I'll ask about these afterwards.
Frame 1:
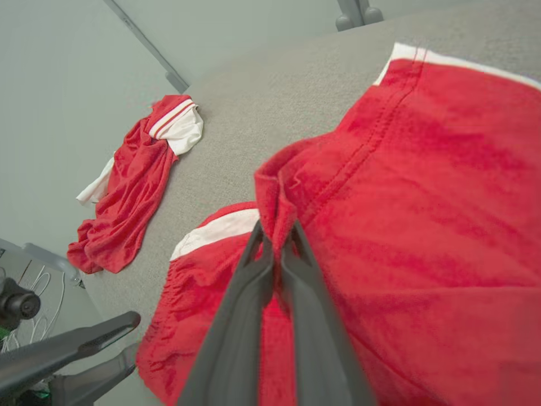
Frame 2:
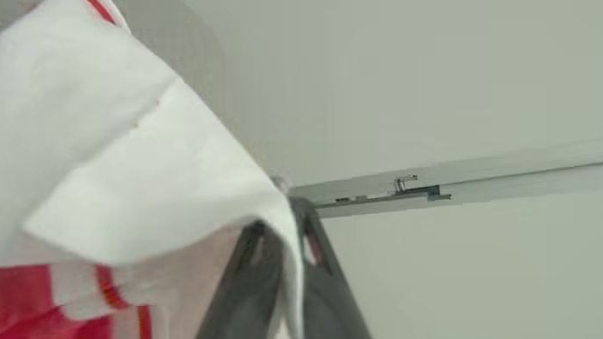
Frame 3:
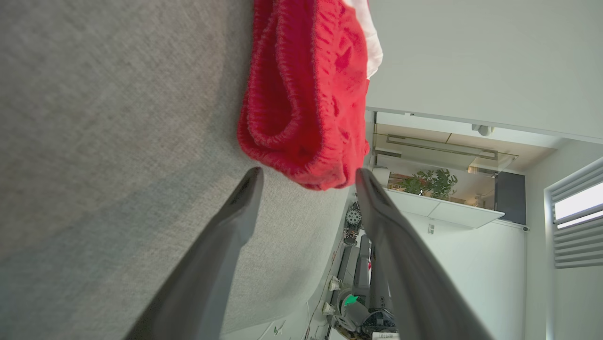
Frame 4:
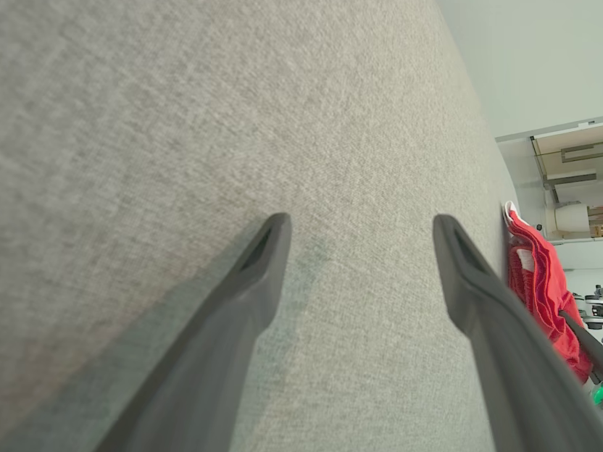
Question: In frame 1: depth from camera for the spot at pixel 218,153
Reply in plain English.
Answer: Roughly 12.0in.

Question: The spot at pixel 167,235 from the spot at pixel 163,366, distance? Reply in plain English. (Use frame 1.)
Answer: About 6.0in.

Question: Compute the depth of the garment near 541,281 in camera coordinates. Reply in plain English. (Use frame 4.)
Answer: 13.6in from the camera.

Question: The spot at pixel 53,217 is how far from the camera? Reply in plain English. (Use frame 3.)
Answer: Around 2.6in.

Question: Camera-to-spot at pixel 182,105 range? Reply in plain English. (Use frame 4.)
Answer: Close to 3.3in.

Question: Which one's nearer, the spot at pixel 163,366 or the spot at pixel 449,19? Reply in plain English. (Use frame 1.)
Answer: The spot at pixel 163,366, I think.

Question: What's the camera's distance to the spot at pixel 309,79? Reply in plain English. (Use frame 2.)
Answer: It's roughly 23.7in from the lens.

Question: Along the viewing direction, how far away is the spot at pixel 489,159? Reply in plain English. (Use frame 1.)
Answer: The depth is 4.7in.

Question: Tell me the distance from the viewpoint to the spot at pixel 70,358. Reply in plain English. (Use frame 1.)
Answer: I'd say 5.3in.

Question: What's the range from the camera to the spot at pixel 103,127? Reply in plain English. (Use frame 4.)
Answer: It's 2.9in away.

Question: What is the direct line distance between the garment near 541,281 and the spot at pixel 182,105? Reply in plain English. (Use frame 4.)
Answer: Somewhere around 15.4in.

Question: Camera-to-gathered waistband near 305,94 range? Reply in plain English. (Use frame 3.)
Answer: The depth is 3.8in.

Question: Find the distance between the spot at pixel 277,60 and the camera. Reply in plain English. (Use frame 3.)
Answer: 3.7in from the camera.

